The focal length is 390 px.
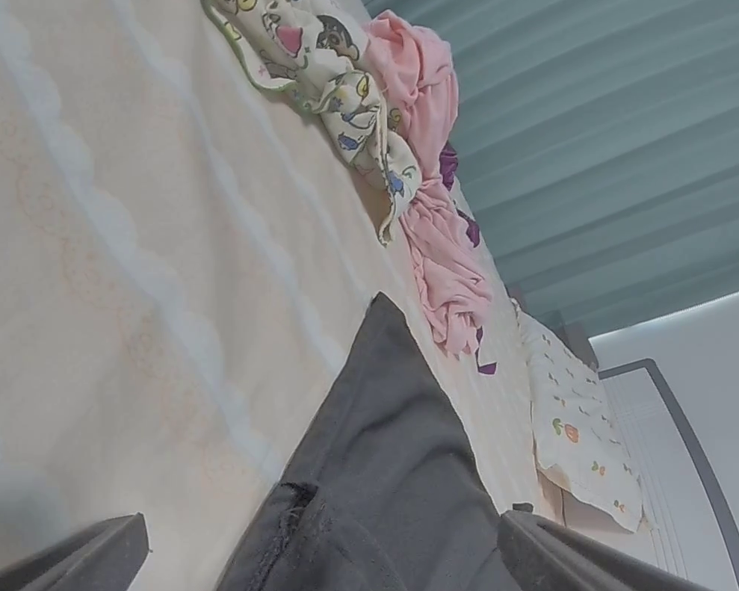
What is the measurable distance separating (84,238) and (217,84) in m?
0.15

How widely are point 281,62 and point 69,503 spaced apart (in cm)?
29.3

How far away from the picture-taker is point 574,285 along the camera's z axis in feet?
5.37

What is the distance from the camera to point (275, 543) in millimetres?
127

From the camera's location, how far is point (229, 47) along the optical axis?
236 mm

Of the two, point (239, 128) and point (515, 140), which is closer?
point (239, 128)

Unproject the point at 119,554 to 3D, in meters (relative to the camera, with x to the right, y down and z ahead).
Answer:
(-0.056, 0.059, 0.065)

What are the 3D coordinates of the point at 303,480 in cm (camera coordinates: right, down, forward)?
(-2.8, 8.1, 15.6)

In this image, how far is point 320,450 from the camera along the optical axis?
0.17m

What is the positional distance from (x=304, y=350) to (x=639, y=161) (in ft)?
5.50

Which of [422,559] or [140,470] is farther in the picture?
[422,559]

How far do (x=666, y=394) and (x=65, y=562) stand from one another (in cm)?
151.8

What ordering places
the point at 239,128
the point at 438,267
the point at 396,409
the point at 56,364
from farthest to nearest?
the point at 438,267, the point at 396,409, the point at 239,128, the point at 56,364

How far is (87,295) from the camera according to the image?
0.333ft

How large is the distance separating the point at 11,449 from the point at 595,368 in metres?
1.69

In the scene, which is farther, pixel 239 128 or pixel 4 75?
pixel 239 128

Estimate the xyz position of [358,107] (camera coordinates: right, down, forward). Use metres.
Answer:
(-0.006, -0.151, 0.298)

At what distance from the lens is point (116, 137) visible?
0.424 ft

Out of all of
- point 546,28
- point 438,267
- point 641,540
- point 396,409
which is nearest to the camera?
point 396,409

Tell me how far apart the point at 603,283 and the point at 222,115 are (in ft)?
5.85

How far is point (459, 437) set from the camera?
31.2 cm

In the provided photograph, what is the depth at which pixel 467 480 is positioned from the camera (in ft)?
1.07

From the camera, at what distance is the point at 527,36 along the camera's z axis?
1.27 metres
